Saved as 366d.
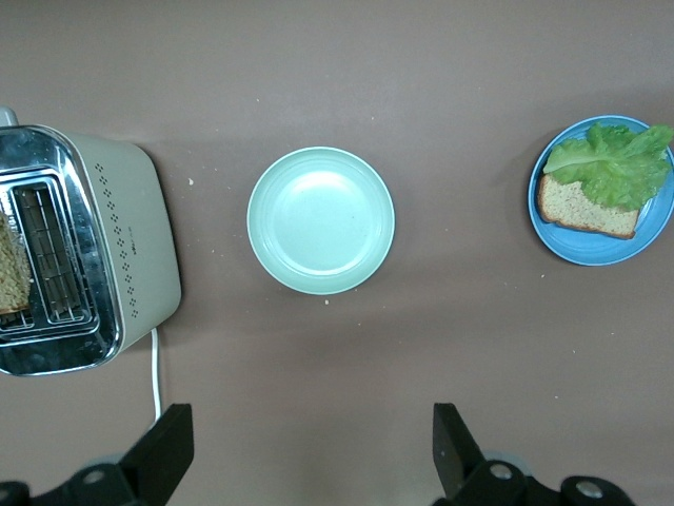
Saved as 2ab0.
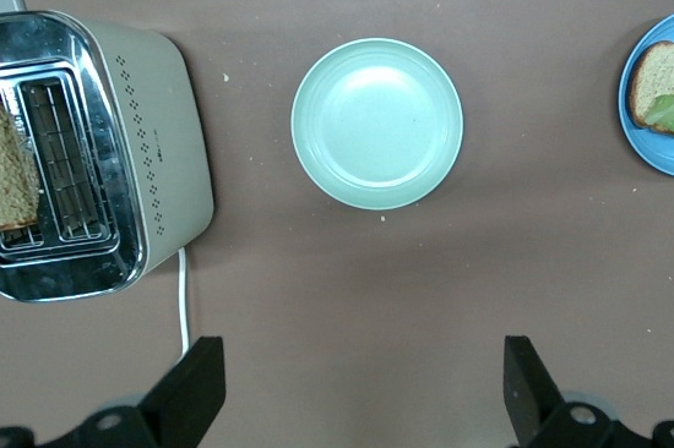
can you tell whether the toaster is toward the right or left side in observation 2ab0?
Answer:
Left
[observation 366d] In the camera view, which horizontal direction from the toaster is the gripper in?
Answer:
Right
